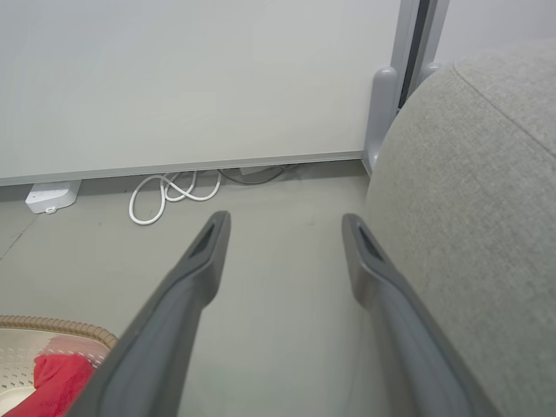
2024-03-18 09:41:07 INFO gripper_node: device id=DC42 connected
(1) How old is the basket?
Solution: I can't tell the basket's age from a photo.
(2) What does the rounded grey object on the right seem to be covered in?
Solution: It seems to be covered in woven fabric.
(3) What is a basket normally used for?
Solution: It is normally used for holding or carrying things.
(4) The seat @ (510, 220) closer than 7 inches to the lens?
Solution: yes
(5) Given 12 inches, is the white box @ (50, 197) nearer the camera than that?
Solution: no
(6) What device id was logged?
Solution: DC42
